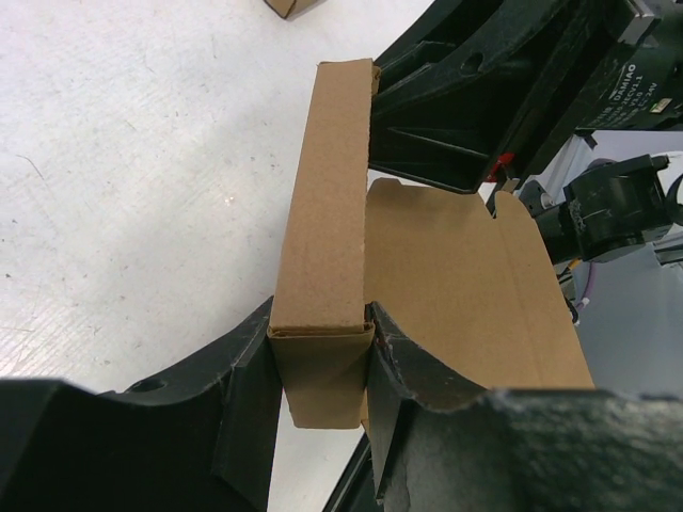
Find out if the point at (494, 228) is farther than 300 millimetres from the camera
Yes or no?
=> no
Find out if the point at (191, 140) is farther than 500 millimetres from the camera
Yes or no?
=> no
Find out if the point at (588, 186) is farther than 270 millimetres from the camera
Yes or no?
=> yes
